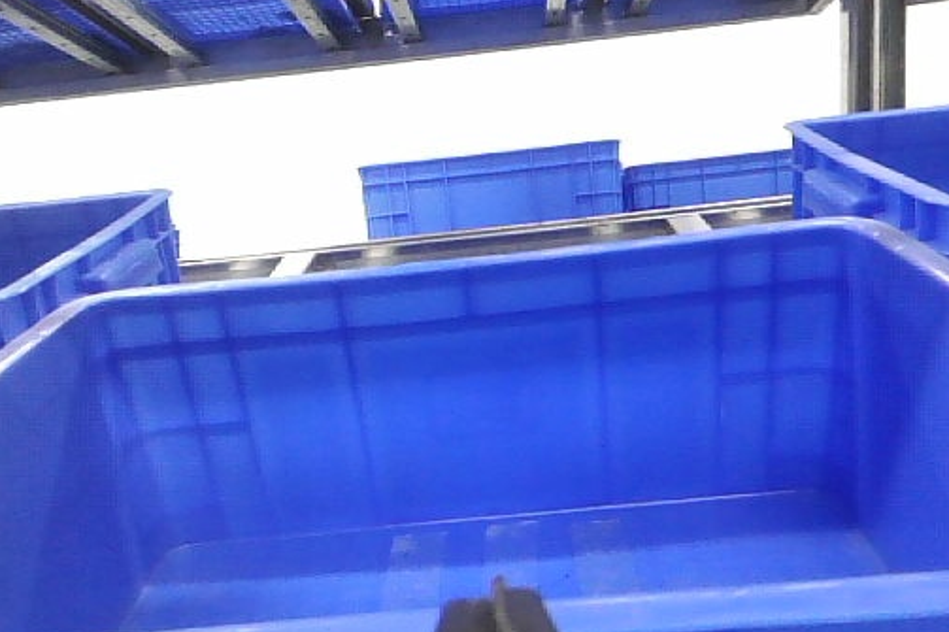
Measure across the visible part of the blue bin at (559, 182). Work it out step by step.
Real span ~ 43.0 cm
Edge pixels: (365, 203), (619, 176)
Apparent span = sqrt((619 - 365)**2 + (203 - 176)**2) = 255 px
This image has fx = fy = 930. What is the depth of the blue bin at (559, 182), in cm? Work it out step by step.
Depth = focal length * real span / apparent span = 930 * 43.0 / 255 = 156.8 cm
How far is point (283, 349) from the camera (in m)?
0.516
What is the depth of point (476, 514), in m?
0.556
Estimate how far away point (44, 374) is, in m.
0.452
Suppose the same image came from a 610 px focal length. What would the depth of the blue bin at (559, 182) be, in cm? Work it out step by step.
Depth = focal length * real span / apparent span = 610 * 43.0 / 255 = 102.9 cm
